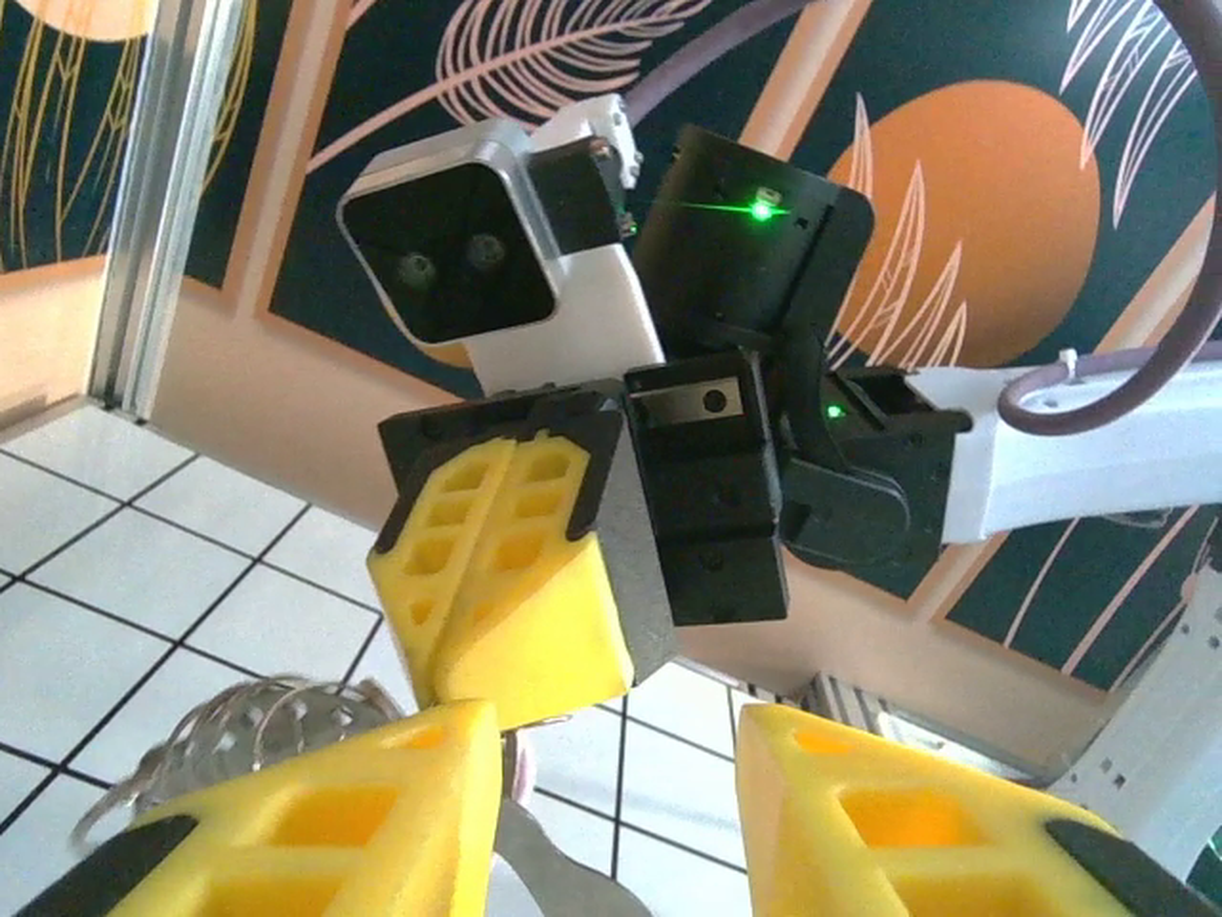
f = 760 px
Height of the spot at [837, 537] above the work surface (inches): 11.6
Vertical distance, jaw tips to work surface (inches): 12.6
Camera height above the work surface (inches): 15.1
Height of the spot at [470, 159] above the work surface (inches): 14.2
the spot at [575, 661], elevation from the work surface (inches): 11.7
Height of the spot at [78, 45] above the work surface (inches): 10.6
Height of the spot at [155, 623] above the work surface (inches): 0.0
